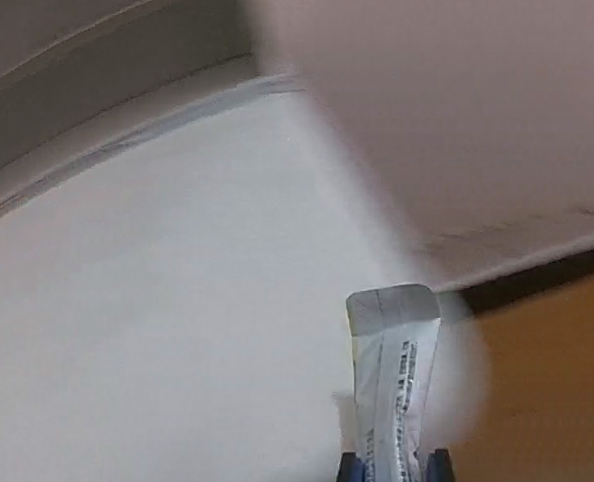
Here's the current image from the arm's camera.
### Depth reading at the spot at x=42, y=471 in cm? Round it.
18 centimeters

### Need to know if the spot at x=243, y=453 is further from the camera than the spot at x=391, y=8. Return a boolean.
false

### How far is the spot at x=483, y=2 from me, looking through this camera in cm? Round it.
65 centimeters

